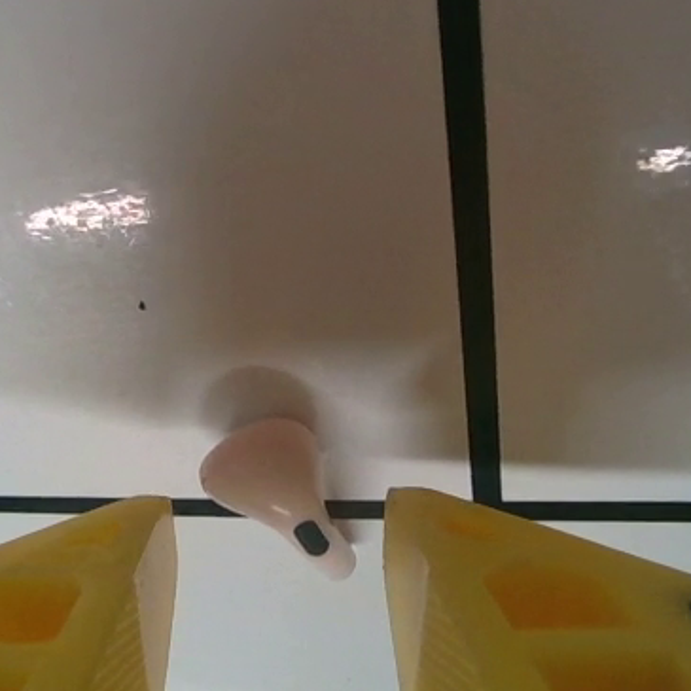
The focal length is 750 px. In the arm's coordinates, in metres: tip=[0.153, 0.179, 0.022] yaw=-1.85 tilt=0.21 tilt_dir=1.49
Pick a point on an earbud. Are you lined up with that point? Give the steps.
Earbud: pixel (264, 470)
Spot straight below the gripper: (282, 509)
Error right in the image: about -0.003 m
Error up in the image: about 0.004 m
Image right, in the arm's axes = (cos(yaw), sin(yaw)) = (cos(-1.85), sin(-1.85)) = (-0.276, -0.961)
Image up, in the arm's axes = (-sin(yaw), cos(yaw)) = (0.961, -0.276)
Move = error right * image right + error up * image up = -0.003 * (-0.276, -0.961) + 0.004 * (0.961, -0.276) = (0.005, 0.002) m
New position = tip + move = (0.153, 0.179) + (0.005, 0.002) = (0.158, 0.181) m
Length of the move = sqrt(0.005^2 + 0.002^2) = 0.005 m
Lined up (within 0.02 m)? 0.005 < 0.02, so yes
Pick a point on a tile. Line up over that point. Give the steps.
Tile: pixel (65, 125)
Spot straight below the gripper: (282, 509)
Error right in the image: about -0.027 m
Error up in the image: about 0.047 m
Image right, in the arm's axes = (cos(yaw), sin(yaw)) = (cos(-1.85), sin(-1.85)) = (-0.276, -0.961)
Image up, in the arm's axes = (-sin(yaw), cos(yaw)) = (0.961, -0.276)
Move = error right * image right + error up * image up = -0.027 * (-0.276, -0.961) + 0.047 * (0.961, -0.276) = (0.053, 0.013) m
New position = tip + move = (0.153, 0.179) + (0.053, 0.013) = (0.206, 0.192) m
Length of the move = sqrt(0.053^2 + 0.013^2) = 0.055 m
Lined up already (within 0.02 m)? 0.055 >= 0.02, so no
